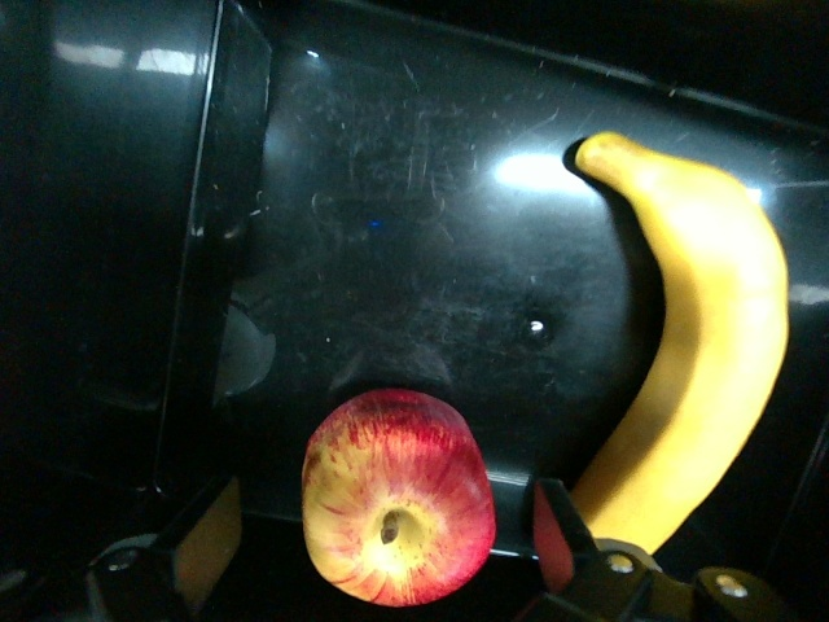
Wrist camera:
<question>What sign is the banana's horizontal offset from centre if leftward counts as positive, positive or negative?</question>
<answer>negative</answer>
<question>If the apple should be pushed away from the banana, do the fingers go on its left or right side in the camera image?</question>
<answer>right</answer>
<question>Which is safer from a crop that removes the top part of the photo, the apple or the banana?</question>
<answer>the apple</answer>
